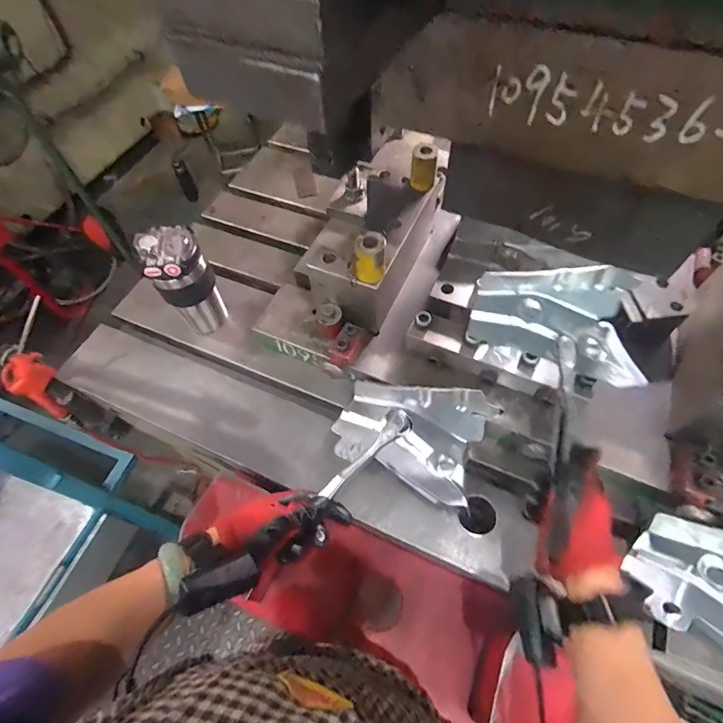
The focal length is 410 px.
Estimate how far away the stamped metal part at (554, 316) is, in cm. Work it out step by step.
Edge pixels: (476, 283), (641, 282)
Actual size ≈ 20.6 cm
Apparent size = sqrt((641 - 476)^2 + (283 - 282)^2) = 165 px
Depth = focal length * actual size / apparent size = 410 * 20.6 / 165 = 51.2 cm
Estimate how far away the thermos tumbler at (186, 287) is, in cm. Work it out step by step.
Edge pixels: (152, 227), (211, 333)
Actual size ≈ 18.6 cm
Apparent size = sqrt((211 - 152)^2 + (333 - 227)^2) = 121 px
Depth = focal length * actual size / apparent size = 410 * 18.6 / 121 = 63.0 cm
